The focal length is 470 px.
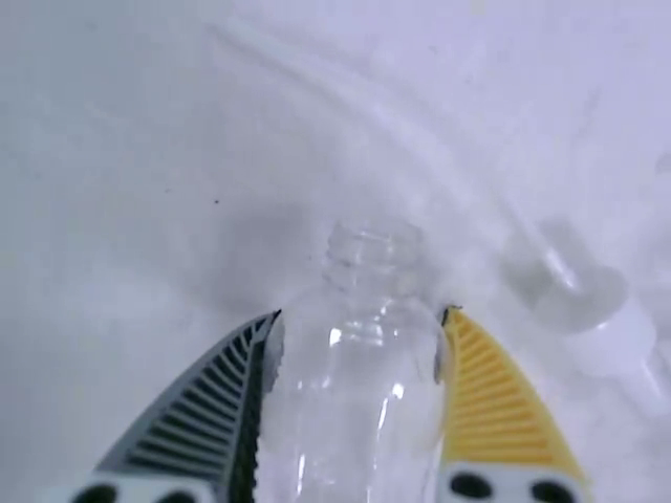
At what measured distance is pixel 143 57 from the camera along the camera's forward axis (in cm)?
11.5

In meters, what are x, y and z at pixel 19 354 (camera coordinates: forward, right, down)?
(0.132, -0.088, 0.028)

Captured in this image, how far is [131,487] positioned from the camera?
8.0 cm

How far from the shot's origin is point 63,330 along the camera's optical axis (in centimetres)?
13.0

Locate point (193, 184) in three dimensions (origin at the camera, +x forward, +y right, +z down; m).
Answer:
(0.122, -0.037, -0.018)

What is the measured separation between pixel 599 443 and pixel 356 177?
0.107 metres

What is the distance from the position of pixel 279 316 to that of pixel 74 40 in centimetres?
8.5

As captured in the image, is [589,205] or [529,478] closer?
[529,478]

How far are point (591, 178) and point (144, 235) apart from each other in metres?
0.118

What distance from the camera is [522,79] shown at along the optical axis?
118 mm

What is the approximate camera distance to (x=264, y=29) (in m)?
0.114

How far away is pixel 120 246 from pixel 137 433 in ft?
0.175

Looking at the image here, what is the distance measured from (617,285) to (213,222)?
10.9 centimetres

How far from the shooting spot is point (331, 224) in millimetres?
125

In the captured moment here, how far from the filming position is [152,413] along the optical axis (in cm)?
9.7

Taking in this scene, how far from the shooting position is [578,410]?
0.455 feet

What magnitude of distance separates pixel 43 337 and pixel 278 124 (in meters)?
0.087

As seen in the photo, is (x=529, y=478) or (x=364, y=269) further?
(x=364, y=269)

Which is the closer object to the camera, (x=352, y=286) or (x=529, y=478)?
(x=529, y=478)

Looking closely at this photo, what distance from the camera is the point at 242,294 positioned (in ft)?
0.423

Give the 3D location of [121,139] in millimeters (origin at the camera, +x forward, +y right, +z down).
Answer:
(119, -54, -29)
